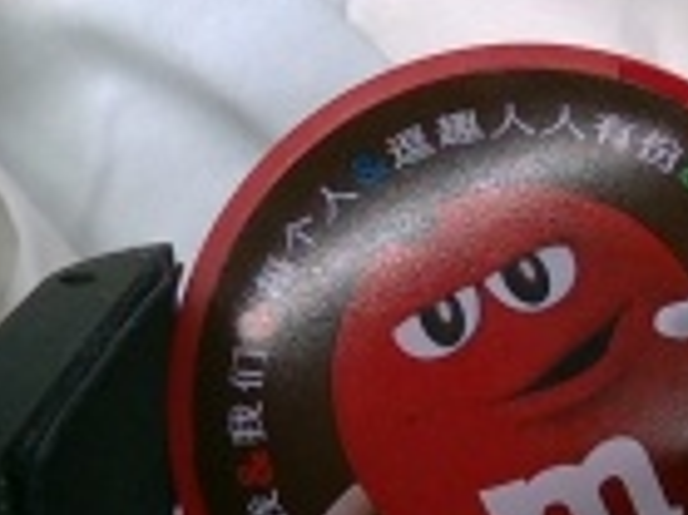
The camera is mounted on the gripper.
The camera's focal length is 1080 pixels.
1. Between the white cloth bag @ (96, 47) and point (388, 403), what's the distance?
Roughly 14.9 cm.
2. Camera distance of the round red candy tin @ (532, 344)?
Roughly 8.4 cm.
3. Farther one, point (17, 339) or the white cloth bag @ (96, 47)?
The white cloth bag @ (96, 47).
4. How far off is point (2, 294) from whoever took this picture?
Roughly 20.2 cm.
5. what depth is point (12, 507) at
Roughly 7.0 cm.
